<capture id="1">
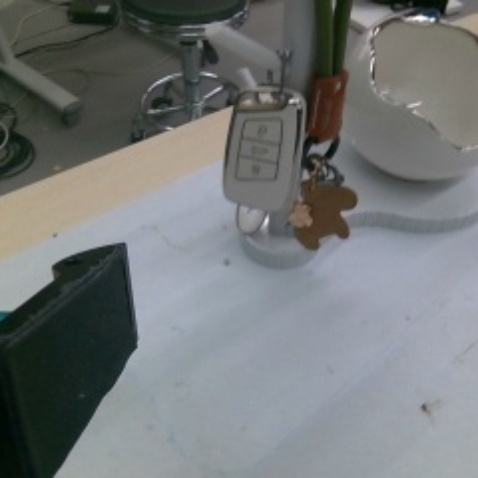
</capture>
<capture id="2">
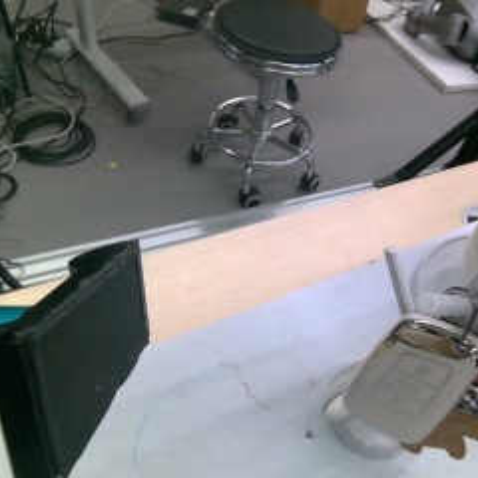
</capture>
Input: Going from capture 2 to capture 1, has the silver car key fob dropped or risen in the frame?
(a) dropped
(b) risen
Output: b
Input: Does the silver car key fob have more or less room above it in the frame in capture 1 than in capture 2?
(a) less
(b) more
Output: a
